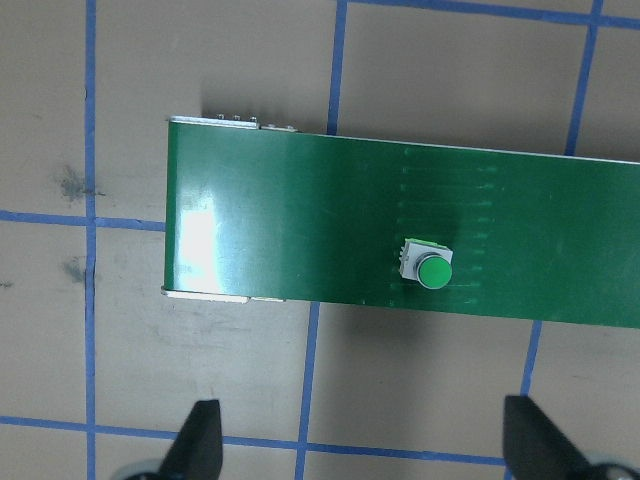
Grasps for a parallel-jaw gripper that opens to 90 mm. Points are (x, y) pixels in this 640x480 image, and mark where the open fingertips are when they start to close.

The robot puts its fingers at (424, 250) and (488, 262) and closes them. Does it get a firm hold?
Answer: No

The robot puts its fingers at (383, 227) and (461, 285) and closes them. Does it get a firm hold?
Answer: Yes

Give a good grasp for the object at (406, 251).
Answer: [[389, 254], [454, 265]]

